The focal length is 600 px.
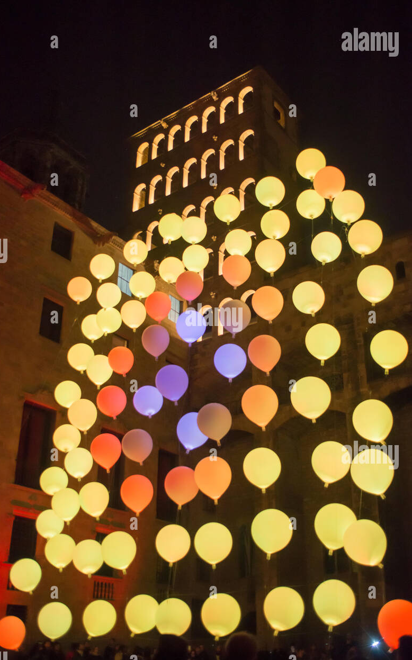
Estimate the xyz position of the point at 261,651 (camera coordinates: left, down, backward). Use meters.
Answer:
(-0.70, 4.09, -7.54)

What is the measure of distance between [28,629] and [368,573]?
8.17m

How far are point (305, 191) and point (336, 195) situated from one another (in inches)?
24.0

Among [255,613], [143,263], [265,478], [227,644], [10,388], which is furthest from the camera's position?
[143,263]

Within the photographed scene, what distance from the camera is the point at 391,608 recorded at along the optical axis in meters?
8.16

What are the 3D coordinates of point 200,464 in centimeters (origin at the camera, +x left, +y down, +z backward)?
(10, 241, -1070)

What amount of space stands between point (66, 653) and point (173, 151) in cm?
2229

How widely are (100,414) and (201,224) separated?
6.90 m

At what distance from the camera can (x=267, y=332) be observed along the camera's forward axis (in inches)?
759

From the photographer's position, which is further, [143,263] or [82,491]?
[143,263]

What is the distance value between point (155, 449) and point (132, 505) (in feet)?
23.0

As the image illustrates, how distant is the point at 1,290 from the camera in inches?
614

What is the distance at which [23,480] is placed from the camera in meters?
14.8

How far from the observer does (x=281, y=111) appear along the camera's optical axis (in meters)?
28.3

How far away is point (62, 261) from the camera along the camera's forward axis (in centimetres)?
1773

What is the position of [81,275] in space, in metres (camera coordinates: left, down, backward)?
(3.76, -1.65, -18.26)

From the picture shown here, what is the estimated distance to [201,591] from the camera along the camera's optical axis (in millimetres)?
18076

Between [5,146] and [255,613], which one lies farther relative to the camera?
[5,146]

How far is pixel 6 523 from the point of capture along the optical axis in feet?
45.3

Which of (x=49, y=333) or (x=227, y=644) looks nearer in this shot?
(x=227, y=644)

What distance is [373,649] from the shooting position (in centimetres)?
784

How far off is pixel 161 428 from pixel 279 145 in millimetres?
14722

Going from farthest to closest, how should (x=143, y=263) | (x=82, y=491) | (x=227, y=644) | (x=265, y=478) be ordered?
(x=143, y=263) > (x=82, y=491) > (x=265, y=478) > (x=227, y=644)
